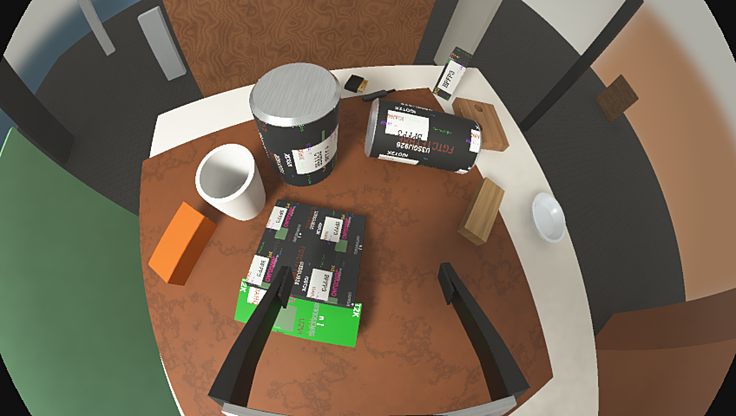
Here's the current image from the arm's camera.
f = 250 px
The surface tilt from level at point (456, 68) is 90°.
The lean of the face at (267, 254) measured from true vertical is 71°.
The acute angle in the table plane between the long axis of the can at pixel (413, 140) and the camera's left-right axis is 5°.
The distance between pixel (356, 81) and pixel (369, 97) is 39mm.
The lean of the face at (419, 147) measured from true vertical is 29°.
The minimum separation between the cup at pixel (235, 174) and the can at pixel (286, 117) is 15mm.
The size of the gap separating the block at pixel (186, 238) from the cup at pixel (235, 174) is 15mm.
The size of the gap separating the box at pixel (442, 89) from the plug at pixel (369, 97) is 64mm.
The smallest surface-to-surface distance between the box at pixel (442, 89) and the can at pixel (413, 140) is 80mm.
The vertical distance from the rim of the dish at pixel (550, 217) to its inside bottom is 14mm.
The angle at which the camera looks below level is 68°.
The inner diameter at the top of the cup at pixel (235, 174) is 50mm.
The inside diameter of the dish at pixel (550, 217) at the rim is 67mm.
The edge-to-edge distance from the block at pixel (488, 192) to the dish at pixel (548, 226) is 52mm.
